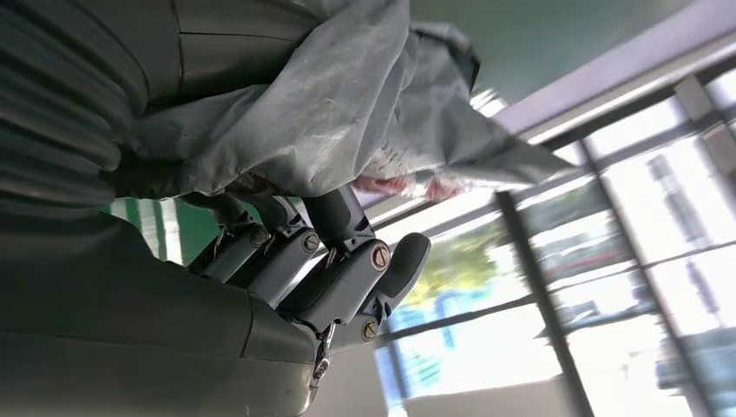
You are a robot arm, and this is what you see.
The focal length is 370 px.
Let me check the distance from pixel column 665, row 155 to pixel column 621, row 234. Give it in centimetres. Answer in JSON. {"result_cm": 57.1}
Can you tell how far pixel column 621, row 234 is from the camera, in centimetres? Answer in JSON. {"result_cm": 250.2}
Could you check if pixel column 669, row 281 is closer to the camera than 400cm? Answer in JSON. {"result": true}
